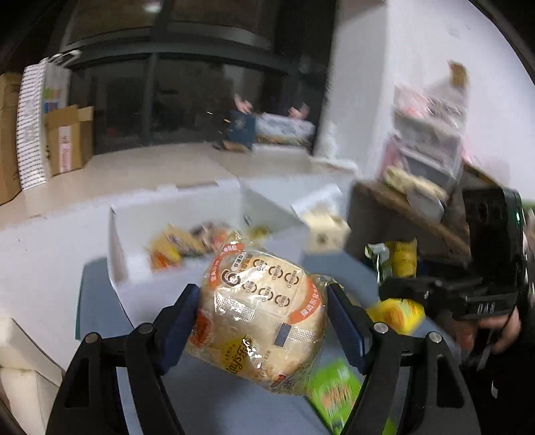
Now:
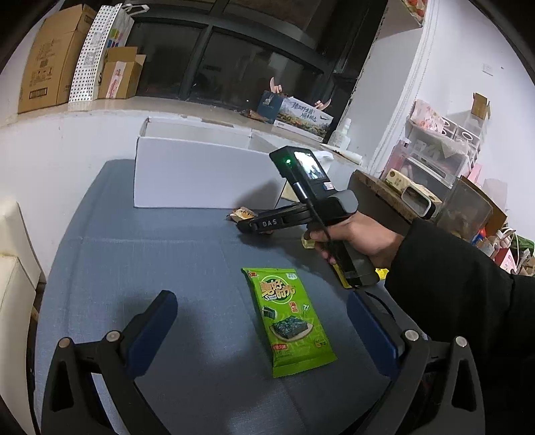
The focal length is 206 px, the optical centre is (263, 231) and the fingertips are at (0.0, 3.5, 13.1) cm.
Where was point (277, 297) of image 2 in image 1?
[338, 408]
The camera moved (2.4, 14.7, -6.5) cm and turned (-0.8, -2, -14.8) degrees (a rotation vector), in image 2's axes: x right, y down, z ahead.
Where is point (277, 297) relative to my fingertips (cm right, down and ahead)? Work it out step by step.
Match in image 1: (338, 408)
Lens distortion: too large to triangulate
Depth ≈ 23.9 cm
Right of the camera ≈ 1.6 cm
Down from the camera ≈ 7.9 cm
Offset = (right, down, depth) - fingertips = (1.6, 7.9, 23.9) - (0.0, 3.5, 13.1) = (1.6, 4.4, 10.8) cm
Between the fingers? no
